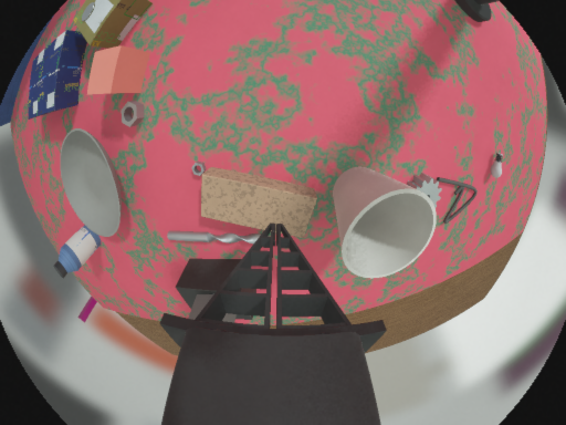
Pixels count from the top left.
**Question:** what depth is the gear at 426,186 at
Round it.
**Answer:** roughly 16 cm

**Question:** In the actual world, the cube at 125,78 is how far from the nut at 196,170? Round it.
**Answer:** roughly 13 cm

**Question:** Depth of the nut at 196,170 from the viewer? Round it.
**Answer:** roughly 18 cm

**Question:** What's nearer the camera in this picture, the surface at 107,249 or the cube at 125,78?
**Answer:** the cube at 125,78

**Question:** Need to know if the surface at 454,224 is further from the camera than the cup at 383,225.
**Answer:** yes

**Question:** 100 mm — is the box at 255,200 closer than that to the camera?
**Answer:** no

